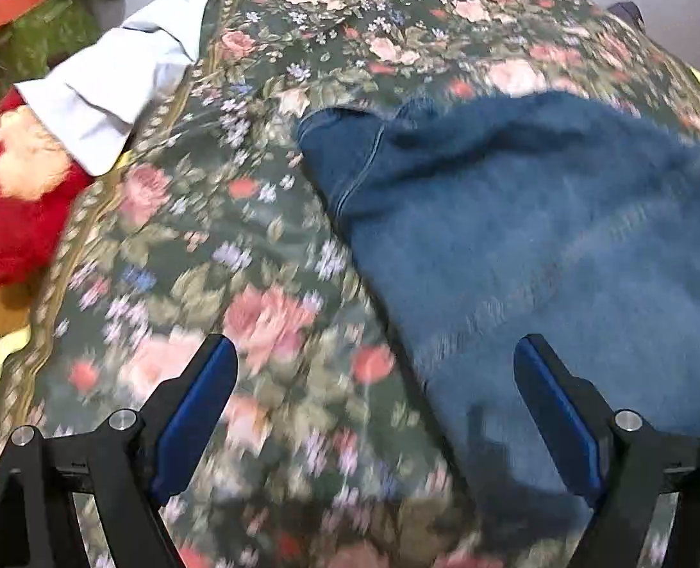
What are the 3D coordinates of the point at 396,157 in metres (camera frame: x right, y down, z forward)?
(0.030, -0.083, 0.248)

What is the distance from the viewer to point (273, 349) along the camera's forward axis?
0.26 meters

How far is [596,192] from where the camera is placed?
0.18 metres

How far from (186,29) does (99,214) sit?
365mm

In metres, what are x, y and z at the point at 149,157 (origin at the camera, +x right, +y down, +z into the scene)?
(-0.176, -0.104, 0.297)

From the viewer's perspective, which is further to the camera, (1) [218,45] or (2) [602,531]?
(1) [218,45]

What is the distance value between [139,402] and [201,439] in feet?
0.50

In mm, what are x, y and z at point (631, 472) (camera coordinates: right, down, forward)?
(51, 38, 54)

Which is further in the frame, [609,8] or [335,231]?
[609,8]

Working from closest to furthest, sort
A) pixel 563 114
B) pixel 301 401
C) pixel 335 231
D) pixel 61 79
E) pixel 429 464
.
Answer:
pixel 563 114, pixel 429 464, pixel 301 401, pixel 335 231, pixel 61 79

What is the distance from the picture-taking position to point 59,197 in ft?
1.08

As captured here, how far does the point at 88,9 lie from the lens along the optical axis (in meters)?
0.98

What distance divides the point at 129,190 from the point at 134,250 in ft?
0.22

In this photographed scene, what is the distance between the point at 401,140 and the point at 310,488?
23.0 cm

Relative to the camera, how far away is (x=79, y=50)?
3.257 ft

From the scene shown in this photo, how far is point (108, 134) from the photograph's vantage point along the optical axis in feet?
1.23

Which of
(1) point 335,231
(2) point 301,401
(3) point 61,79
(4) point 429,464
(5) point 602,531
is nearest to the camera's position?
(5) point 602,531

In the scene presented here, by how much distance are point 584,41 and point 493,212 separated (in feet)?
1.14

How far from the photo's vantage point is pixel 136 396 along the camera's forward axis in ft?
0.68

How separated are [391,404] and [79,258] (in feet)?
0.81

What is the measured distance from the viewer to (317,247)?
29.8 centimetres

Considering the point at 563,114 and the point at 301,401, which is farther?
the point at 301,401

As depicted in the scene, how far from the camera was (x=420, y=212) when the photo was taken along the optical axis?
0.24m
